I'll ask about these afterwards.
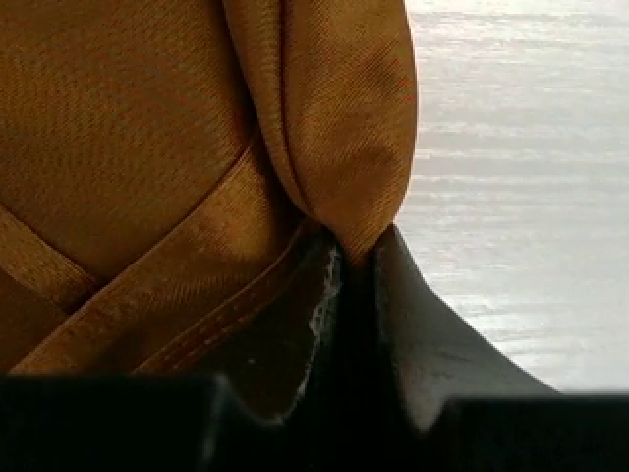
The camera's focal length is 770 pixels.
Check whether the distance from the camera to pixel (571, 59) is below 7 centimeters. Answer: no
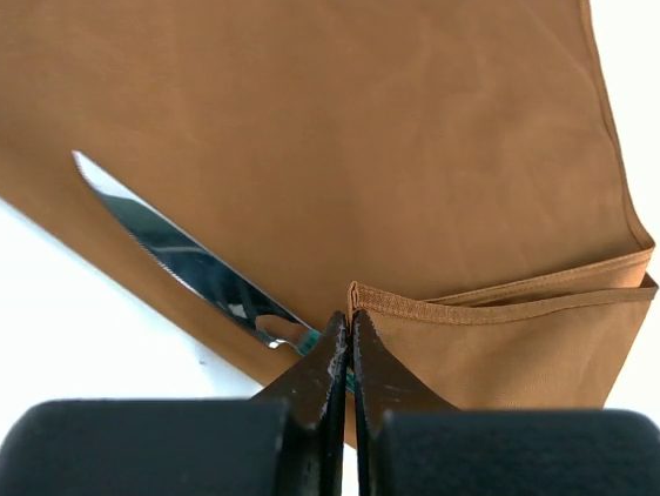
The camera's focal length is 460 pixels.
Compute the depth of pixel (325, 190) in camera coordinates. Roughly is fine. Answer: approx. 22 centimeters
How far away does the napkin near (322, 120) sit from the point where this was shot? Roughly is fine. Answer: approx. 23 centimeters
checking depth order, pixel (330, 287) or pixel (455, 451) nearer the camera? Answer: pixel (455, 451)
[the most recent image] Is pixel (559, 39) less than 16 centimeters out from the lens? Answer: no
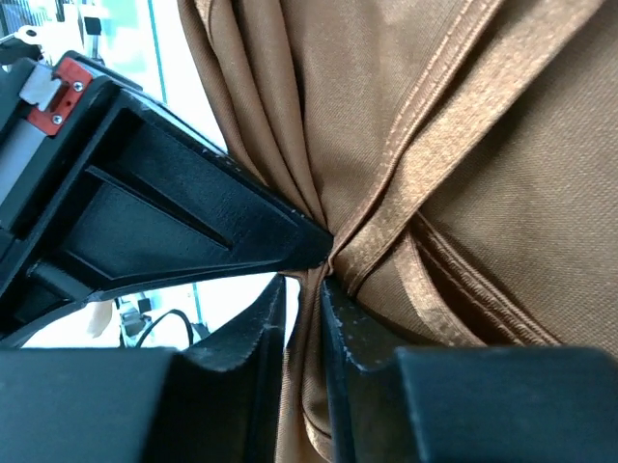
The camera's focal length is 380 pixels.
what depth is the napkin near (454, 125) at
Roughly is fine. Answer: approx. 8 centimeters
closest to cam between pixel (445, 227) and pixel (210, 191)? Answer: pixel (445, 227)
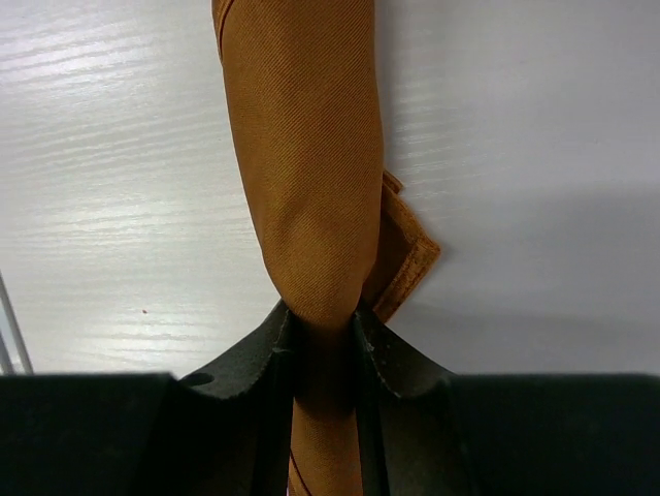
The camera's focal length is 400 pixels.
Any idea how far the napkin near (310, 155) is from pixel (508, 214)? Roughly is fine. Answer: approx. 6 centimeters
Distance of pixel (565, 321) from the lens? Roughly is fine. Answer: approx. 13 centimeters
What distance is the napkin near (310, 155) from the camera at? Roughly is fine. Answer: approx. 11 centimeters
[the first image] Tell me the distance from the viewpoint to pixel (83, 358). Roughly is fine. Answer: approx. 14 centimeters
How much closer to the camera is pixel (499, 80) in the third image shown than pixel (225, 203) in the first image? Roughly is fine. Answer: 7 centimeters
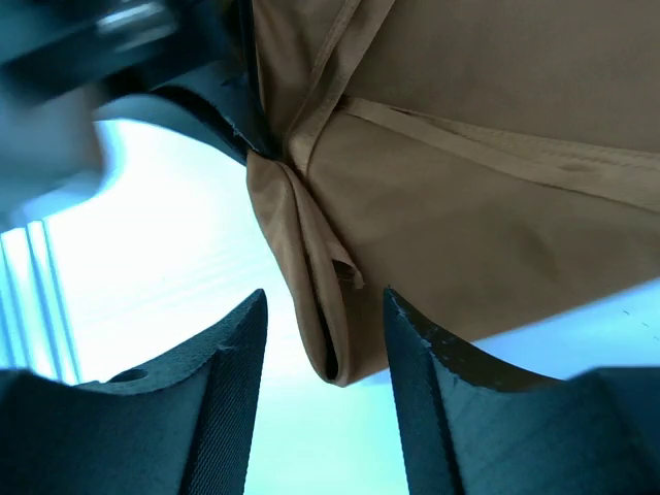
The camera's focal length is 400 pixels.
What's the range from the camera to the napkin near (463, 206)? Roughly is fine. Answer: approx. 18 centimeters
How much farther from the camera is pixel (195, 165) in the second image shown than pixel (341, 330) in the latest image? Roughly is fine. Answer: 3 centimeters
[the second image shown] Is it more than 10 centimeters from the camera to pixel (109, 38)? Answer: yes
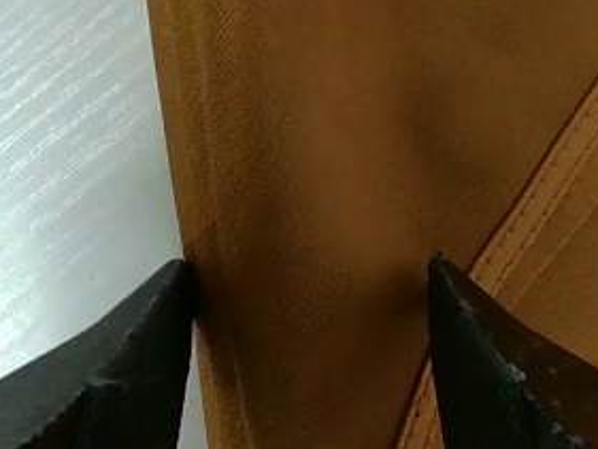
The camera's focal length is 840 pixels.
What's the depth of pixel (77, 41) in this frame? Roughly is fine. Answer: approx. 14 centimeters
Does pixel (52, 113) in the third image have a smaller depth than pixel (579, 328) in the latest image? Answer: yes
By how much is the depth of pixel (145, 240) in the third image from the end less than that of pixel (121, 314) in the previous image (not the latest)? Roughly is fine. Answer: 8 centimeters
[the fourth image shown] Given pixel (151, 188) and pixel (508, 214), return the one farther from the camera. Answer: pixel (151, 188)
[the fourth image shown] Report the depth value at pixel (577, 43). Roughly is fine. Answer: approx. 11 centimeters
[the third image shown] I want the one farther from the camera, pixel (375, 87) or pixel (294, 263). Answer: pixel (294, 263)
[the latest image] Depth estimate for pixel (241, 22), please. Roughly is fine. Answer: approx. 13 centimeters
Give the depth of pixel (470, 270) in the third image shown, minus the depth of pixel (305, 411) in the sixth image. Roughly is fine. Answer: -7 centimeters
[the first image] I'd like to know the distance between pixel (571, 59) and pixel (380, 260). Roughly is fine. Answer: approx. 7 centimeters
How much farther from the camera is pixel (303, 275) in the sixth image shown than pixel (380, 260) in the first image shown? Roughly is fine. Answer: 2 centimeters
